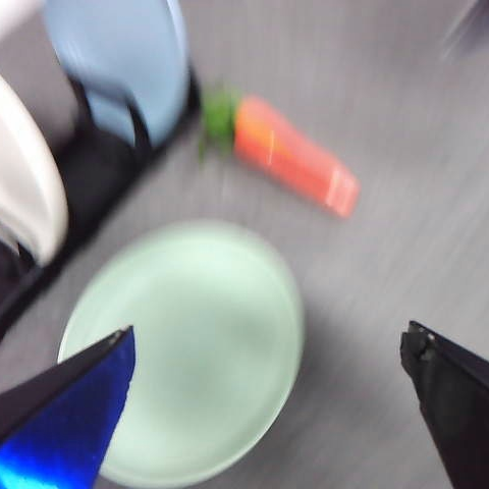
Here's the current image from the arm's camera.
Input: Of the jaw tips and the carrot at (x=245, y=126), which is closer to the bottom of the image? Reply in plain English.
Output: The jaw tips are closer to the bottom edge than the carrot at (x=245, y=126).
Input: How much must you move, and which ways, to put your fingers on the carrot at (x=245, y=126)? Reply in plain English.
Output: 1.0 in to the left, 0.9 in up and 13.6 in forward from the fingertips.
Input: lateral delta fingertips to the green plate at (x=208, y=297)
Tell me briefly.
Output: About 2.2 in to the left.
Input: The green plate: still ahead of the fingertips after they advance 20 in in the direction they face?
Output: no
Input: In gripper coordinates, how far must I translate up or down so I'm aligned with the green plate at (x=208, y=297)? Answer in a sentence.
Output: The gripper's vertical error to the green plate at (x=208, y=297), expressed in its own frame, is 4.5 in down.
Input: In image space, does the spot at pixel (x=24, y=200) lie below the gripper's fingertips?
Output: No.
